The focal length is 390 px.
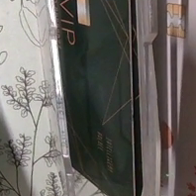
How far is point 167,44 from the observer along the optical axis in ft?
0.424

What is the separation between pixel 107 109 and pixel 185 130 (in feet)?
0.098

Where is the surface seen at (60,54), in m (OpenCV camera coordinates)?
(-0.015, -0.018, 0.162)

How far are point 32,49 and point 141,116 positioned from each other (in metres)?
0.071

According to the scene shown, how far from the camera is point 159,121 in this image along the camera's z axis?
0.140 meters

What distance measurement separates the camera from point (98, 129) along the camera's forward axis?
6.08 inches

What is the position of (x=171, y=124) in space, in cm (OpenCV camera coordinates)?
(2.7, 1.0, 14.0)

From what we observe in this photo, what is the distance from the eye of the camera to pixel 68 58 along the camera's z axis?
15.8cm

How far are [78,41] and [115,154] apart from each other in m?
0.045

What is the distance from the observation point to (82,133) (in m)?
0.166

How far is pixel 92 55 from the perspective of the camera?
0.471 ft

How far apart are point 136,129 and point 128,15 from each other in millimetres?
40

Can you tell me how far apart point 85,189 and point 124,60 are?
99mm

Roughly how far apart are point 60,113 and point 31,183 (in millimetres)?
44

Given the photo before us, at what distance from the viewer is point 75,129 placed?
0.170 meters

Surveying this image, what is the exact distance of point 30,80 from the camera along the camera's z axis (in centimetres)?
18.7

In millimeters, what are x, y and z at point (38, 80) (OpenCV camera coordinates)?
(-28, -8, 187)

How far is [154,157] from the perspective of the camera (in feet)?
0.442
